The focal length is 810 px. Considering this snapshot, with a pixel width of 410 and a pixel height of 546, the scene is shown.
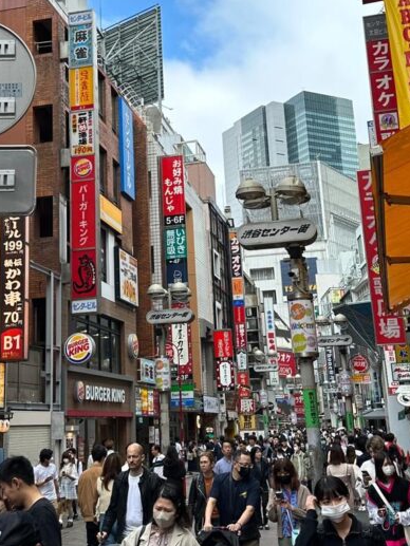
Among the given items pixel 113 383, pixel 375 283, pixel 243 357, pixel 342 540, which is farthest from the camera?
pixel 243 357

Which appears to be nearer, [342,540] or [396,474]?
[342,540]

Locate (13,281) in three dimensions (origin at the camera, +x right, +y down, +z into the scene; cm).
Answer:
(-612, 26, 2562)

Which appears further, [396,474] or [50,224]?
[50,224]

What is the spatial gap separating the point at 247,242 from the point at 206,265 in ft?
177

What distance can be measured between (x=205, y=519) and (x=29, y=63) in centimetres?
691

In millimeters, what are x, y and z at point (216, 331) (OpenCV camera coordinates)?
(803, 4378, 62445)

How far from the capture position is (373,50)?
18.9m

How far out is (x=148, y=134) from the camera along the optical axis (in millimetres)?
49238

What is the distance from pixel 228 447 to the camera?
15197 mm

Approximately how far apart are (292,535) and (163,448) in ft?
99.6

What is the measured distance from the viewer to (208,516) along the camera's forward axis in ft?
30.4

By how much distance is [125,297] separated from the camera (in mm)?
42029

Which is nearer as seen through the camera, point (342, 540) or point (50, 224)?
point (342, 540)

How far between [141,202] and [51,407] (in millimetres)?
20188

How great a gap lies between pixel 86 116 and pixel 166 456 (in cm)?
2478

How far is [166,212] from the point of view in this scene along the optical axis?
48214mm

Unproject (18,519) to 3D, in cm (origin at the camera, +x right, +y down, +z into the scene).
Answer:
(-81, 106, 355)

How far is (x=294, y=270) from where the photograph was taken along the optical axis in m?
10.8

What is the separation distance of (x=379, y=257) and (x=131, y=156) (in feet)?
124

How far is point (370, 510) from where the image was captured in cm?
995

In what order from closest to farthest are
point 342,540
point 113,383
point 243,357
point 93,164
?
point 342,540
point 93,164
point 113,383
point 243,357

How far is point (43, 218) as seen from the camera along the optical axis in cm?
3547
